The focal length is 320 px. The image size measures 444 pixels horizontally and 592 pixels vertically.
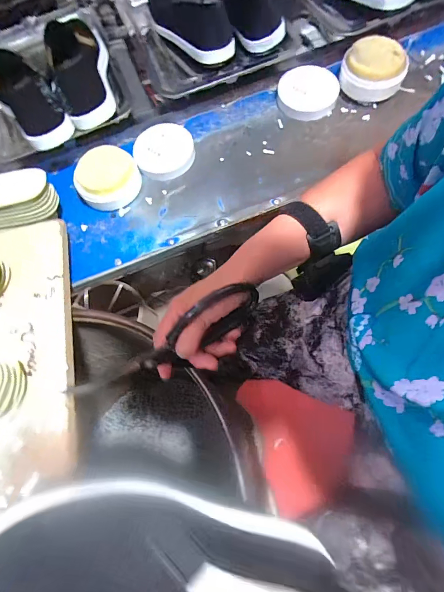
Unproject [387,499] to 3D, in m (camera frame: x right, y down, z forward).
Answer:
(0.187, 0.230, 0.366)

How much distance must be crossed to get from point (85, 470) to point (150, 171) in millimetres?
706

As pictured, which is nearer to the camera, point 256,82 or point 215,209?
point 215,209

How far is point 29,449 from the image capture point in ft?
1.172

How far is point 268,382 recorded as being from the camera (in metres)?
0.501

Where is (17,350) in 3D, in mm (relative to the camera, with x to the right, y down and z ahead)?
(-256, 69, 404)

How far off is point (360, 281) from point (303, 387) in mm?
254

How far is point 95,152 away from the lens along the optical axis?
1.693 ft

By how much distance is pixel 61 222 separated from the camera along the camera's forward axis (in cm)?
47.6

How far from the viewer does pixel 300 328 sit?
450 millimetres

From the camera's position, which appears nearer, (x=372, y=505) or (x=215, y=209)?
(x=372, y=505)

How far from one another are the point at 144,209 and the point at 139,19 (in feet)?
1.449

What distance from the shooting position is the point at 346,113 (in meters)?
0.560

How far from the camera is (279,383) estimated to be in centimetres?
49.6

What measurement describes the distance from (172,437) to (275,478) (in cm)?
50.2

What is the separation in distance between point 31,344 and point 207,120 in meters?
0.477

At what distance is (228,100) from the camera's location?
0.589m

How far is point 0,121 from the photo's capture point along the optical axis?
0.598m

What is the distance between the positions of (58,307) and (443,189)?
0.425 metres

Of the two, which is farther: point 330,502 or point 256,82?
point 256,82

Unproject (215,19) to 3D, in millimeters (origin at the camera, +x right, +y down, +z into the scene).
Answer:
(-11, -489, 570)

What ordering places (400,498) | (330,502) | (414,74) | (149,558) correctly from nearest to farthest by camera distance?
(149,558) < (400,498) < (330,502) < (414,74)

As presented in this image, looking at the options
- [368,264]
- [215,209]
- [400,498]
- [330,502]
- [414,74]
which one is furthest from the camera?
[414,74]
